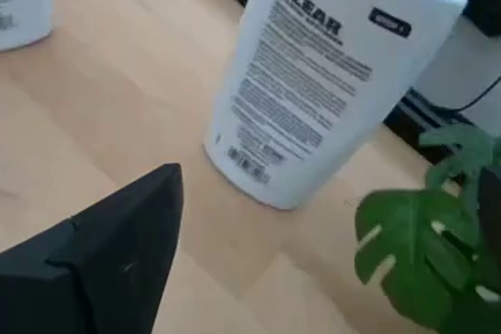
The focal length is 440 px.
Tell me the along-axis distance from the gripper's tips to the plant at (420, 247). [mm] ~39 mm
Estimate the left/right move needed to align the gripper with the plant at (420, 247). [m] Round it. Right by 0.04 m
